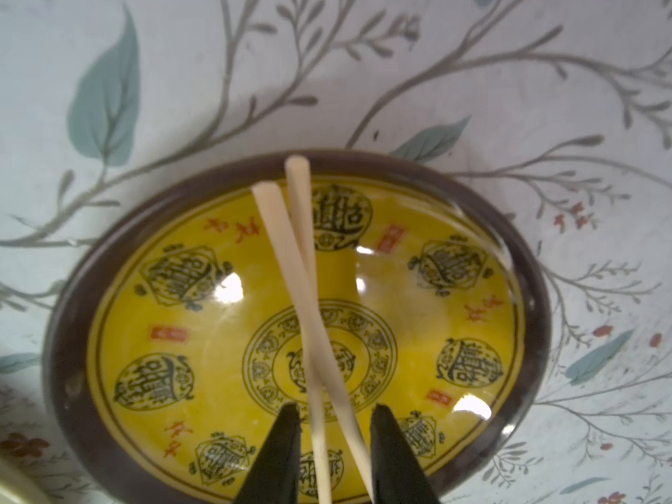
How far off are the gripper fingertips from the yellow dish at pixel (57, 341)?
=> about 7.8 centimeters
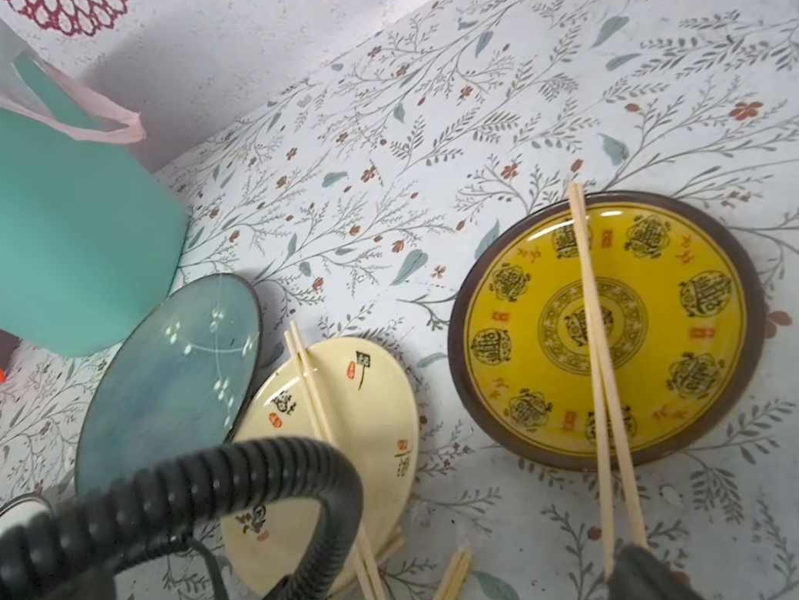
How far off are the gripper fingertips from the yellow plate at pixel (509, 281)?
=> about 24.6 centimeters
